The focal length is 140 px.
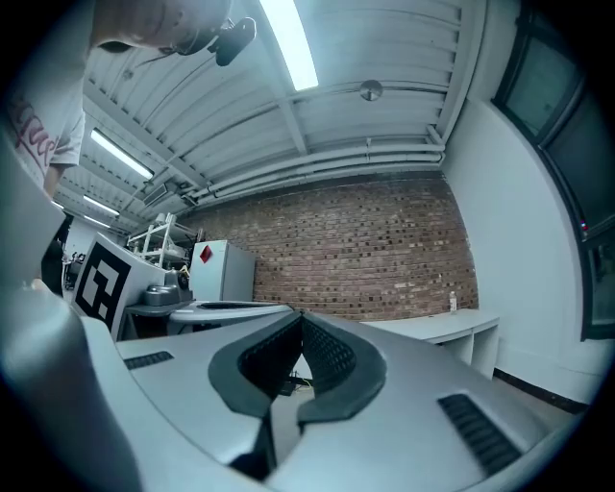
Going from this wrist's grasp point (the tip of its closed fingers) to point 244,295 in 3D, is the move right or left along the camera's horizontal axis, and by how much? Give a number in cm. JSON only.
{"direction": "left", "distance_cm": 67.5}

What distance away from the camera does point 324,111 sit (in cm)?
132.0

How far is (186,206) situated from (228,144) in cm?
167.3

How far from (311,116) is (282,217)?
4.305 ft

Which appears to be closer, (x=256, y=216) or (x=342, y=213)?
(x=342, y=213)

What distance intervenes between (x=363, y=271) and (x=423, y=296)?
2.283 feet

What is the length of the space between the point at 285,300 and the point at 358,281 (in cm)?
83.6

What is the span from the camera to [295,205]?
193.1 cm

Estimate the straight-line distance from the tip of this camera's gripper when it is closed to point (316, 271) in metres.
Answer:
1.52

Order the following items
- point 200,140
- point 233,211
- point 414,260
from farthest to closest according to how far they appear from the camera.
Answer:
point 233,211, point 200,140, point 414,260

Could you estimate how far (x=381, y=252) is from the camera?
146.1 cm

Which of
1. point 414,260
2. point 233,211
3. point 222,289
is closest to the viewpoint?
point 222,289

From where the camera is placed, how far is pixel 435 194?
4.735 ft

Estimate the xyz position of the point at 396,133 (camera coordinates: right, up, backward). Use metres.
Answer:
(1.202, 1.424, -1.465)

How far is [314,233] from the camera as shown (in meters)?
1.73

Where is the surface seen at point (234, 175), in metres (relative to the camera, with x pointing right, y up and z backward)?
(-1.200, 1.120, -2.215)

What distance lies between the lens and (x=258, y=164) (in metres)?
2.03

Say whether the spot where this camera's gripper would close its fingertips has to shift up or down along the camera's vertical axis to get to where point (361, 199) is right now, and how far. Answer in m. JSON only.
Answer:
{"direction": "up", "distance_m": 0.570}

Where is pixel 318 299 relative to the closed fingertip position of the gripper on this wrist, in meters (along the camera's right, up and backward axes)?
(0.149, -0.575, -1.384)

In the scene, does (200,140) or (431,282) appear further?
(200,140)

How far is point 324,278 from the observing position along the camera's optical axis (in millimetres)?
1545

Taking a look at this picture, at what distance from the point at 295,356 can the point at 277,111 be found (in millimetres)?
1995

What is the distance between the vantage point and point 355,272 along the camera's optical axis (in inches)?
58.06

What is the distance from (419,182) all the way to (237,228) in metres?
2.66

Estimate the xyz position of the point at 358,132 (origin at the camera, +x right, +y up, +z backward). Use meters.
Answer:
(0.687, 1.395, -1.542)

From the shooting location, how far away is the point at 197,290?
3.955ft
